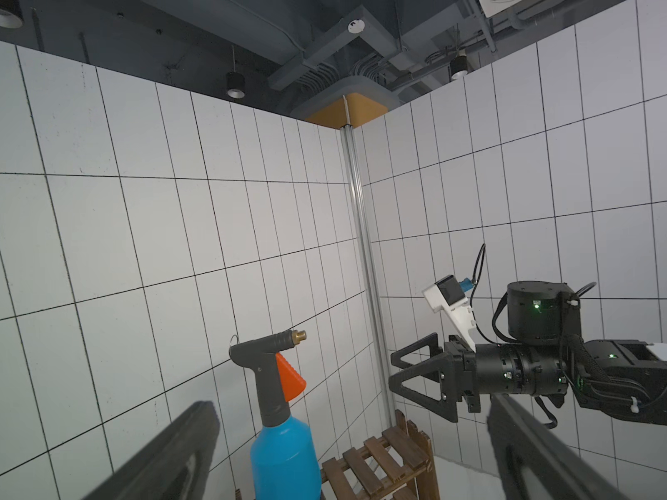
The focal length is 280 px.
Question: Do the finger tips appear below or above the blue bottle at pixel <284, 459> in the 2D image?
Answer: above

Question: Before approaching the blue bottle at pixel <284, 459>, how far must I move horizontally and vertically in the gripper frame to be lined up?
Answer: left 0.071 metres; down 0.312 metres

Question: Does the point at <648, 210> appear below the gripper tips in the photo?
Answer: no

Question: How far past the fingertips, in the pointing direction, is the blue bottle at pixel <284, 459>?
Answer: about 0.152 metres

